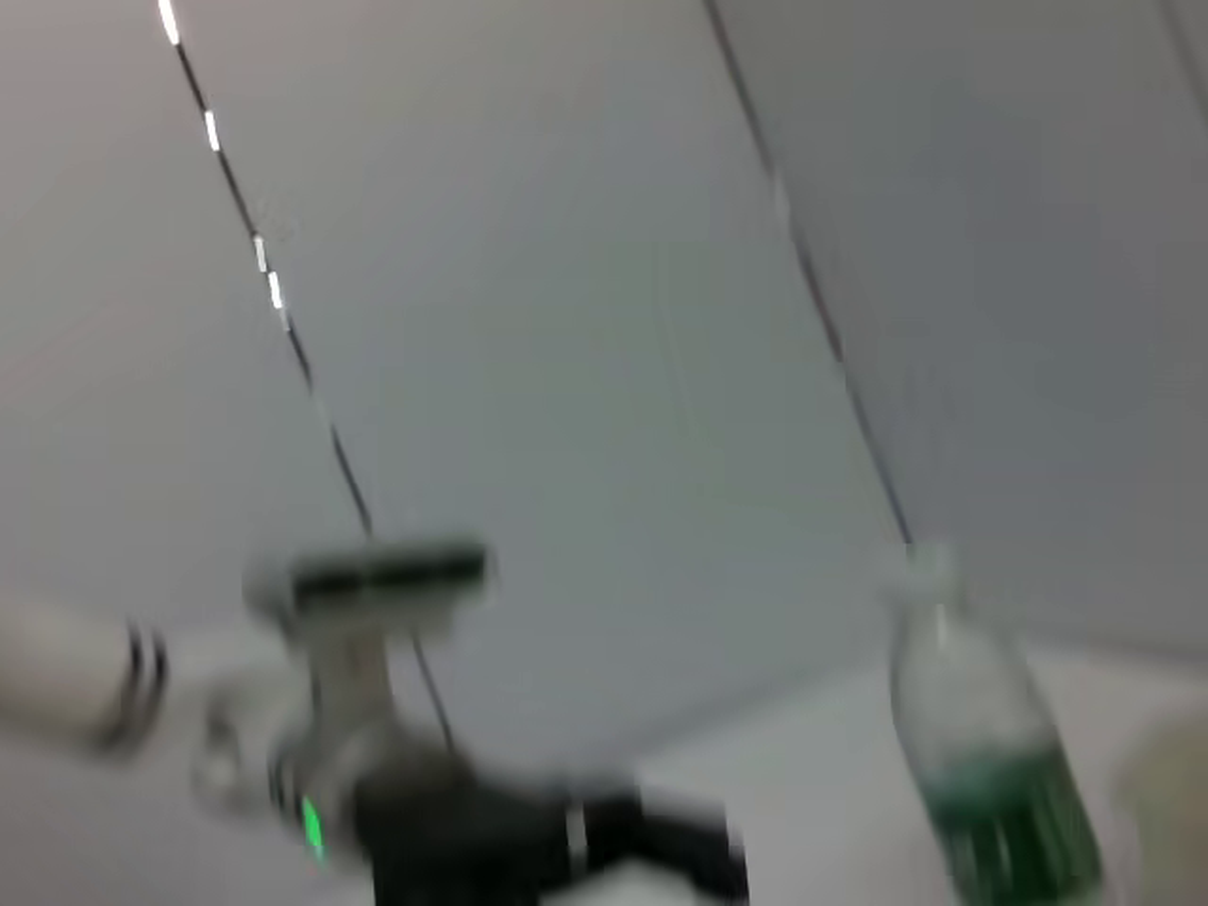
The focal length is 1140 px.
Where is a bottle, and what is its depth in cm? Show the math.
Location: (978, 737)
Endpoints: (907, 761), (1048, 708)
Size in the image = sqrt((1048 - 907)**2 + (761 - 708)**2) = 151 px
True size ~ 5.7 cm
Depth = focal length * true size / size in the image = 1140 * 5.7 / 151 = 43.0 cm
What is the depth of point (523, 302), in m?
0.861
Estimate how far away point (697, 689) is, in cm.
89.4
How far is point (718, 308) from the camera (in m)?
0.900
